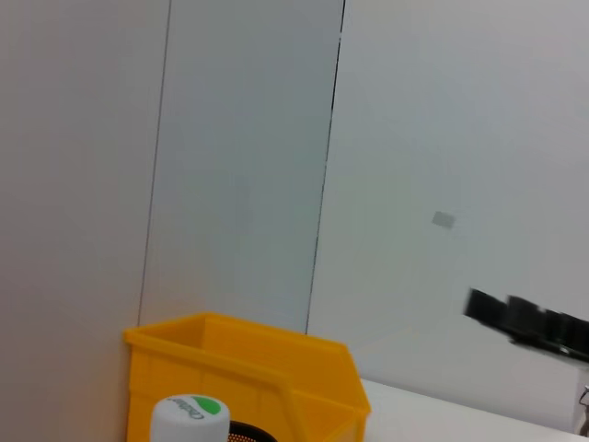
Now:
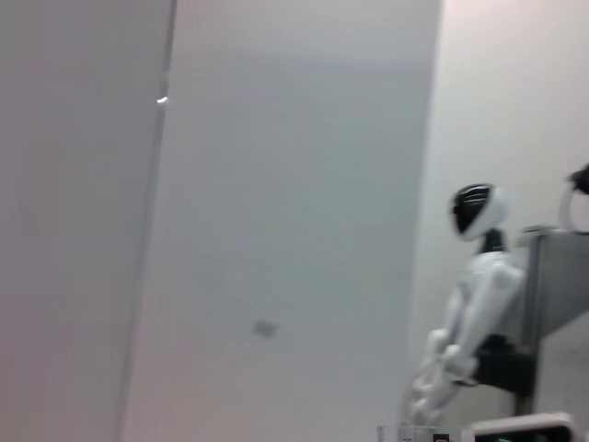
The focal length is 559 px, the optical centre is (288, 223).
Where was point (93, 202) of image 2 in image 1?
[286, 93]
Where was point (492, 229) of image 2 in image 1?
out of view
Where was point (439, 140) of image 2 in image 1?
out of view
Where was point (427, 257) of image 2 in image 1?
out of view
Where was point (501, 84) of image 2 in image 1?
out of view
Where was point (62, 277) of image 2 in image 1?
[262, 155]
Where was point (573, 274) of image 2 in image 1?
out of view
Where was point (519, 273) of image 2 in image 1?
out of view
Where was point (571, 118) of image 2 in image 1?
out of view
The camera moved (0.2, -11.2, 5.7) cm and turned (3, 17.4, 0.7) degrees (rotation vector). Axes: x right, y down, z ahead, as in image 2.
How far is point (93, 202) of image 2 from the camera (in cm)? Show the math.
In image 1: (286, 93)
Lens distortion: small
Without the rotation = (286, 93) rotated by (-3, -17.4, -0.7) degrees = (110, 119)
Parallax in y = 119 - 202 = -83 px
Pixels from centre = 119 - 223 = -104 px
Depth = (focal length · move down - pixels from centre · move ahead) / parallax = (559 · (-11.2) - (-104) · 5.7) / (-83) = (-6260.8 - (-592.8)) / (-83) = -5668 / (-83) = 68.3 cm
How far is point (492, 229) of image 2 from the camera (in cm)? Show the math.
In image 1: out of view, so can't triangulate
Depth ≈ 201.6 cm
